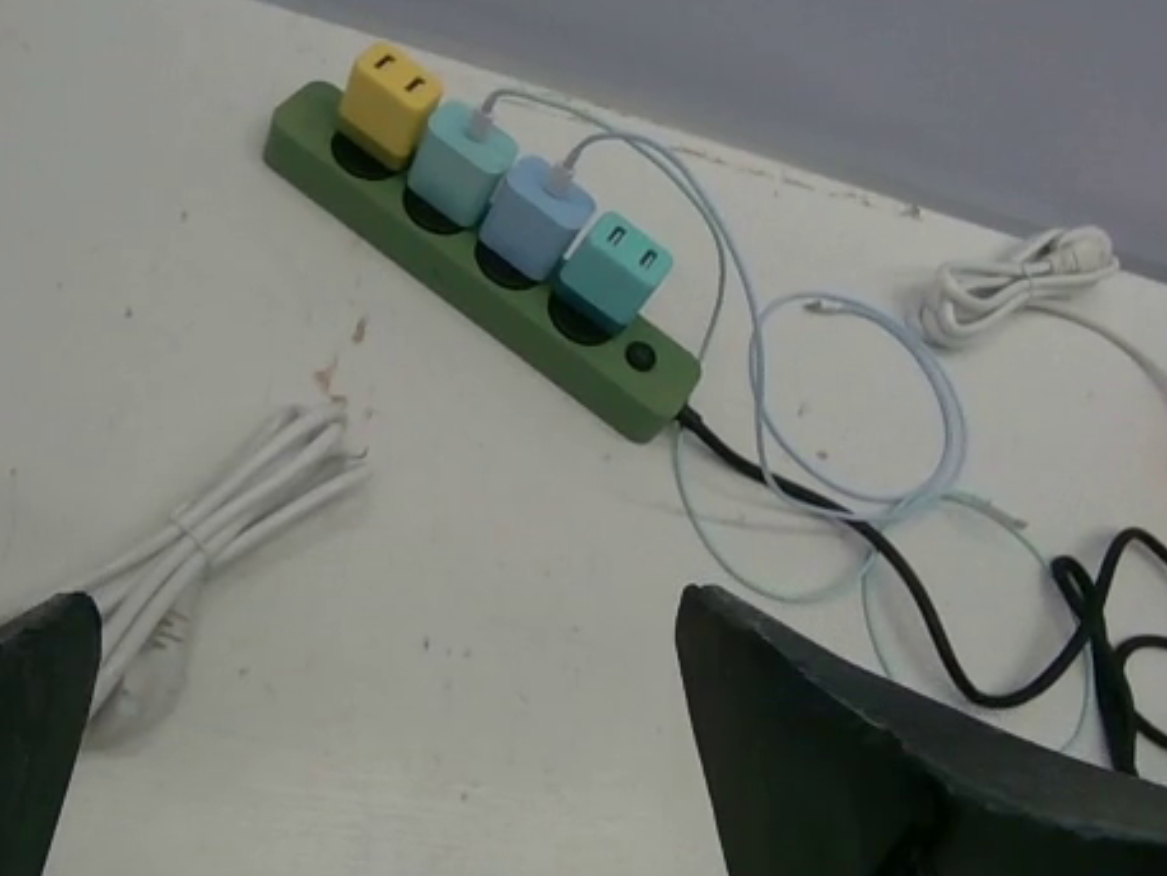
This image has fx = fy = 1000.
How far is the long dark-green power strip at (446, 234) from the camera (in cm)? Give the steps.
Physical size ≈ 24.4 cm
Edges: (278, 107), (676, 409)
Apparent size = √((676 − 278)² + (409 − 107)²) = 500 px
Depth = focal length × physical size ÷ apparent size = 1000 × 24.4 ÷ 500 = 48.8 cm
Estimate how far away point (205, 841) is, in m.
0.36
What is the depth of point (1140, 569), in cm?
55.9
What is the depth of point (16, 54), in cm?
49.1
